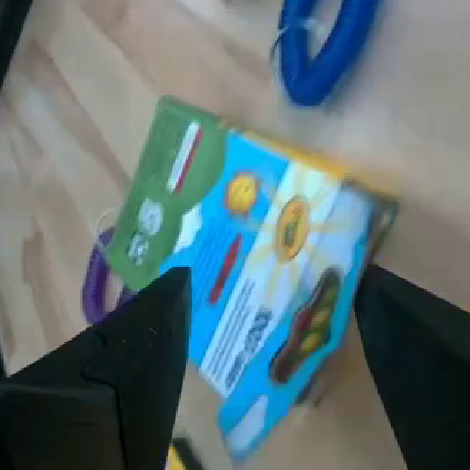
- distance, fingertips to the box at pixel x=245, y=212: 4 centimeters.
